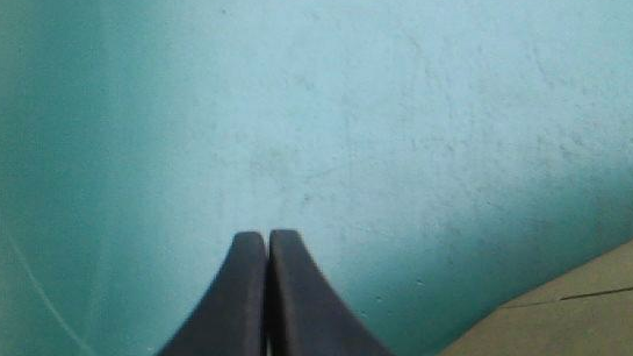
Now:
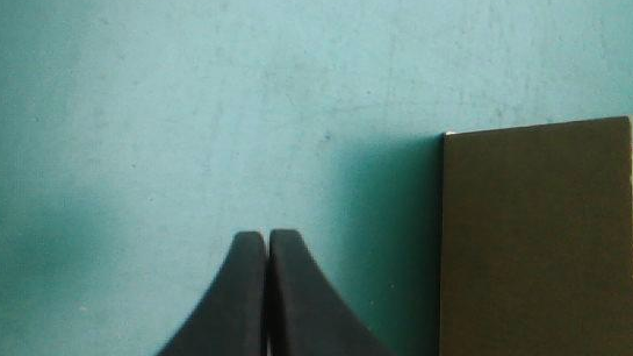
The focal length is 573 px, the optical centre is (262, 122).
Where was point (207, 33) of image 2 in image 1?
[203, 146]
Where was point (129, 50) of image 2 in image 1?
[153, 171]
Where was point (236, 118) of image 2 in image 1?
[234, 200]
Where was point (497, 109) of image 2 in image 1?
[448, 146]
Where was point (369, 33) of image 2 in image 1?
[326, 115]
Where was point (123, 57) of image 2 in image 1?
[150, 177]
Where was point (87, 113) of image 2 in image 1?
[133, 219]
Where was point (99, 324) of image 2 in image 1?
out of view
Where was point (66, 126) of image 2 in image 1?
[121, 230]
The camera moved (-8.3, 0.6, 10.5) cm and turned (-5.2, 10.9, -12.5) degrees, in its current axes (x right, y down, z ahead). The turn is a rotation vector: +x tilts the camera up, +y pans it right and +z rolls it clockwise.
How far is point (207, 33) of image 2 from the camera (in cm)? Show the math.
In image 1: (203, 146)
Lens distortion: small
With the camera's turn undone = (203, 146) rotated by (5.2, -10.9, 12.5) degrees = (92, 68)
Disparity in x = 92 − 207 = -115 px
Pixels from centre = 92 − 262 = -170 px
Depth = (focal length × move right − pixels from centre × move ahead) ÷ disparity = (573 × (-8.3) − (-170) × 10.5) ÷ (-115) = (-4755.9 − (-1785)) ÷ (-115) = -2970.9 ÷ (-115) = 25.8 cm
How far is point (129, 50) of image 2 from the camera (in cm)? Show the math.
In image 1: (153, 171)
Lens distortion: small
With the camera's turn undone = (153, 171) rotated by (5.2, -10.9, 12.5) degrees = (33, 82)
Disparity in x = 33 − 129 = -96 px
Pixels from centre = 33 − 262 = -229 px
Depth = (focal length × move right − pixels from centre × move ahead) ÷ disparity = (573 × (-8.3) − (-229) × 10.5) ÷ (-96) = (-4755.9 − (-2404.5)) ÷ (-96) = -2351.4 ÷ (-96) = 24.5 cm
